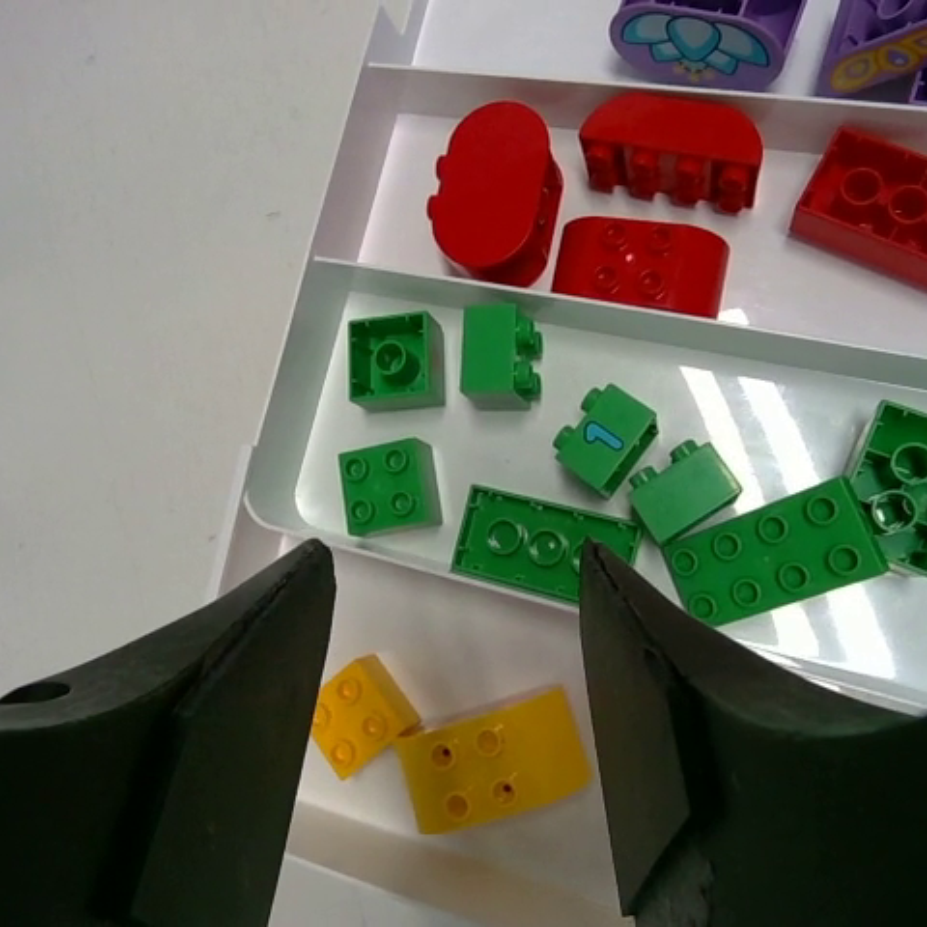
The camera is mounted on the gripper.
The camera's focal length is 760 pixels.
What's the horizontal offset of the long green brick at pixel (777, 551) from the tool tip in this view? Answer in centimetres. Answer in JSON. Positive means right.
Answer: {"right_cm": 9.7}
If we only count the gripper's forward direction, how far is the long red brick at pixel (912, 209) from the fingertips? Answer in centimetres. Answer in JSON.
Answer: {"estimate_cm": 14.6}
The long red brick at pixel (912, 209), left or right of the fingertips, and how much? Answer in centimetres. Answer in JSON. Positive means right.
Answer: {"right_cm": 14.7}
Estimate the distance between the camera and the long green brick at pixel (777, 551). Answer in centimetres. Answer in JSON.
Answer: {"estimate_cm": 23.8}
